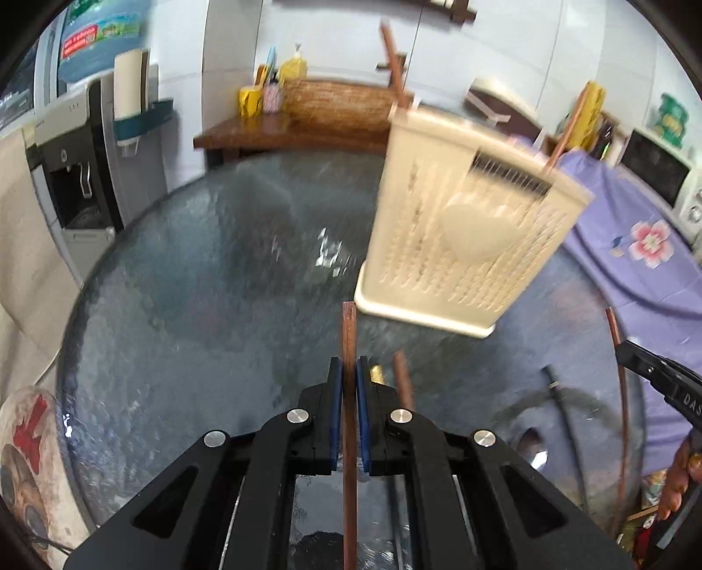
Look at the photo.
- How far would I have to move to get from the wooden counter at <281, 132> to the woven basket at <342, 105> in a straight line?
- 0.170m
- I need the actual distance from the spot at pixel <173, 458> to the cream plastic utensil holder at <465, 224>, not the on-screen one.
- 0.240m
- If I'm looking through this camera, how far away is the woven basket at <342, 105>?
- 0.538m
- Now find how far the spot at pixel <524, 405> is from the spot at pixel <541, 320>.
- 0.123m
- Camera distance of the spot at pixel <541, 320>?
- 0.258m
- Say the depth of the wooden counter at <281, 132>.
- 0.583m
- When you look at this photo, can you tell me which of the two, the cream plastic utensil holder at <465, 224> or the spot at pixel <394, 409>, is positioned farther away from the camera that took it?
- the cream plastic utensil holder at <465, 224>
